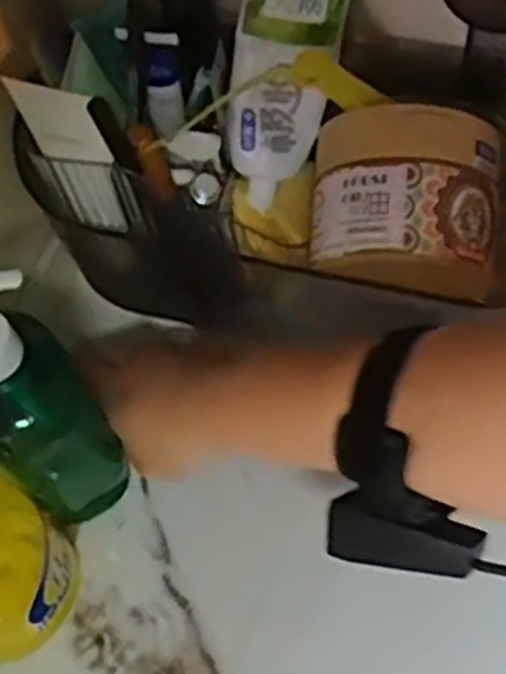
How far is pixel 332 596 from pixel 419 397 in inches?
7.05

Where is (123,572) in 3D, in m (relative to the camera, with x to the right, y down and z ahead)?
(-0.072, 0.132, 0.511)

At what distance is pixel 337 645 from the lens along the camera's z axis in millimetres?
478

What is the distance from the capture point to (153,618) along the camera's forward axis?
0.494 m

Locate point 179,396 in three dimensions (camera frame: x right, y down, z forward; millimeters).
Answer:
(-35, 29, 447)

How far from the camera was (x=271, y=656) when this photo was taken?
47.8cm

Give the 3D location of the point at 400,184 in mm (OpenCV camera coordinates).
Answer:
(70, -72, 433)

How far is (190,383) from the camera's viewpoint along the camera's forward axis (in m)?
0.446

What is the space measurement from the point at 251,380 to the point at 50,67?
0.606ft

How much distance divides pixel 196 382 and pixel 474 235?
15.1 centimetres

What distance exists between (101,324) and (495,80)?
0.936 feet

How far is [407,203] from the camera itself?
43.2 centimetres

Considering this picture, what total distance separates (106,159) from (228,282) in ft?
0.325

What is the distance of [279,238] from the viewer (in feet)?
1.640

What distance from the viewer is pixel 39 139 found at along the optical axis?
0.475 meters

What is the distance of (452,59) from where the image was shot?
0.474 meters

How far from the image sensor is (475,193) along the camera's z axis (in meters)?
0.440
